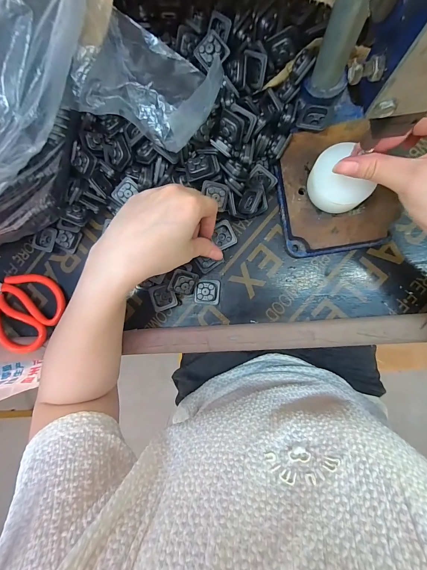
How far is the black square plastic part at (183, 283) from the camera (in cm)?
32.7
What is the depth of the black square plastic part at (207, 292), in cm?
33.3
